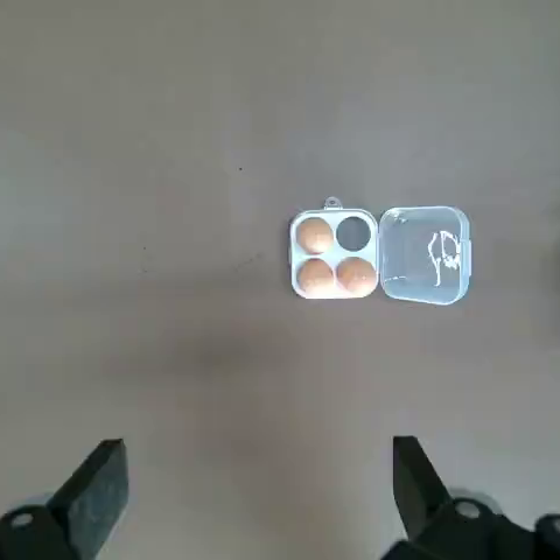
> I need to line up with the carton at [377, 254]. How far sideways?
Maybe 11.1 cm to the right.
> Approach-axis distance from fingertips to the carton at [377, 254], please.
38.2 cm or so.
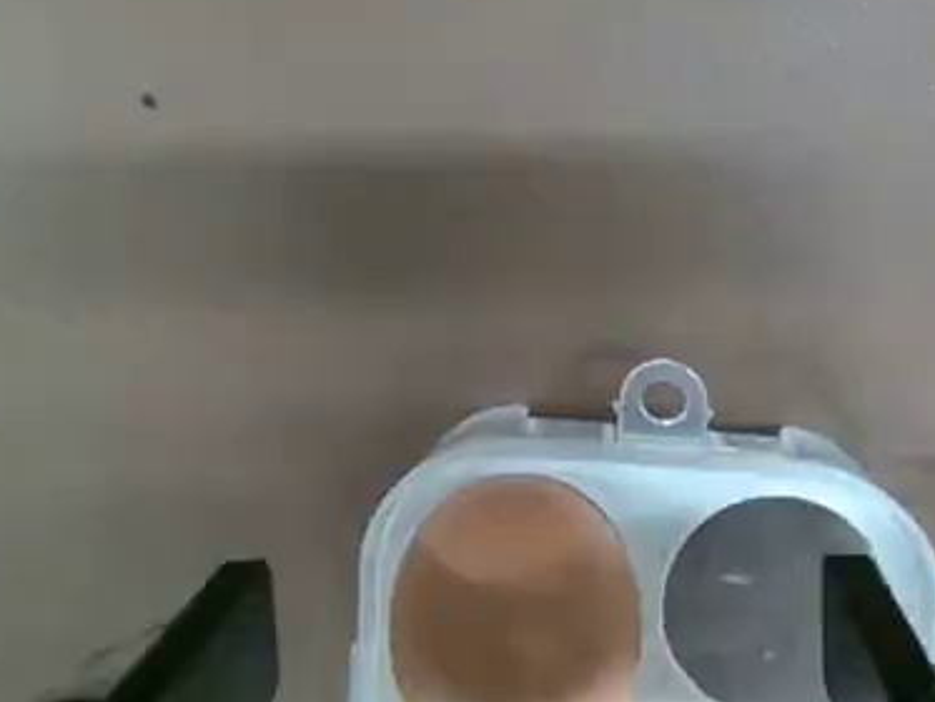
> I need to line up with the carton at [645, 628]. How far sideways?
Maybe 1.5 cm to the right.
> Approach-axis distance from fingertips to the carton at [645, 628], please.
1.7 cm or so.
